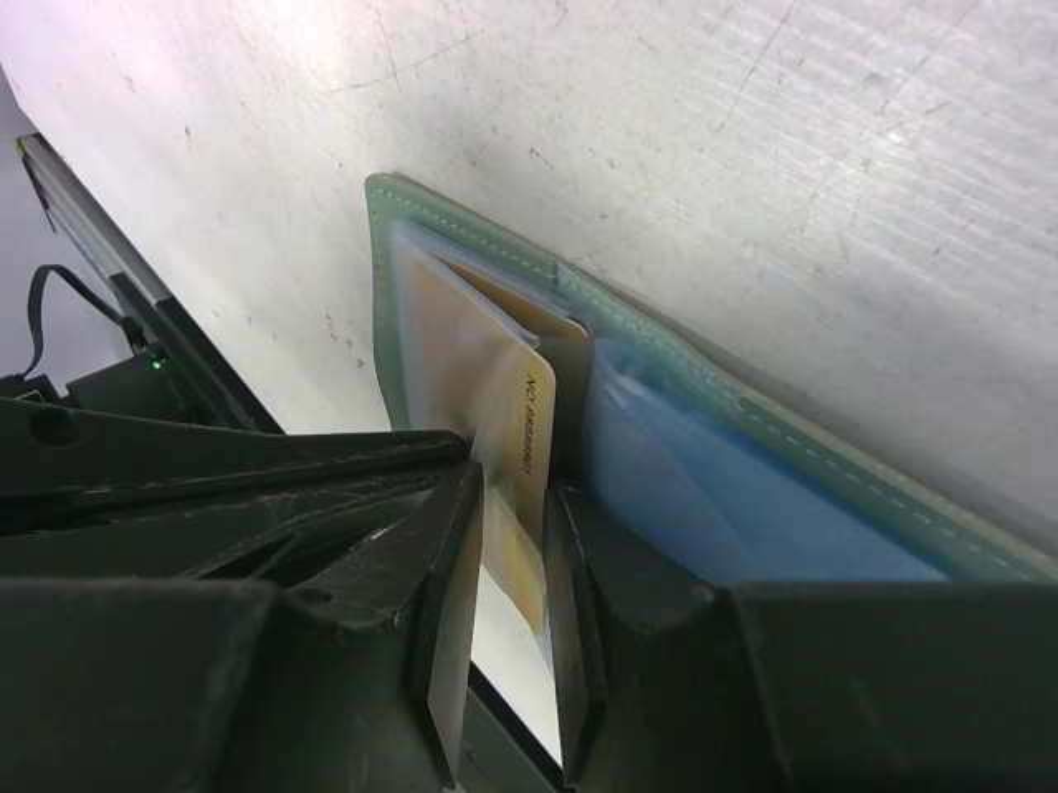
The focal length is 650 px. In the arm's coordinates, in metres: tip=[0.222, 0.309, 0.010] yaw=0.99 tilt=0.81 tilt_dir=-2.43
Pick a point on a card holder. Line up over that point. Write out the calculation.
Card holder: pixel (964, 546)
Going straight down, the gripper lands at: (512, 476)
Gap right in the picture ≈ 0.079 m
Gap up in the picture ≈ 0.040 m (measured parallel to the ground, though from here the point appears below the landing spot)
Picture right, in the arm's axes = (cos(yaw), sin(yaw)) = (cos(0.99), sin(0.99)) = (0.549, 0.836)
Picture up, in the arm's axes = (-sin(yaw), cos(yaw)) = (-0.836, 0.549)
Move = gap right × picture right + gap up × picture up = 0.079 × (0.549, 0.836) + 0.040 × (-0.836, 0.549) = (0.010, 0.088) m
Goal = tip + move = (0.222, 0.309) + (0.010, 0.088) = (0.232, 0.397) m
Distance to move = √(0.010² + 0.088²) = 0.089 m
Lined up before moving (within 0.02 m)? 0.089 ≥ 0.02, so no
